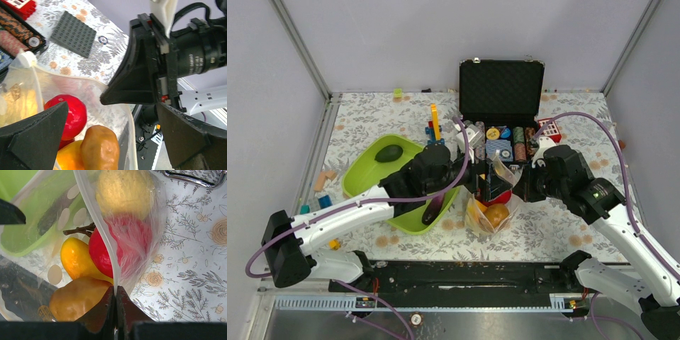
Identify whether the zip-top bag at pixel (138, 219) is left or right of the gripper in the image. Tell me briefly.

Hmm, right.

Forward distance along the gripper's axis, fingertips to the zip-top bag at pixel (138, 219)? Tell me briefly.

Close to 8.5 cm.

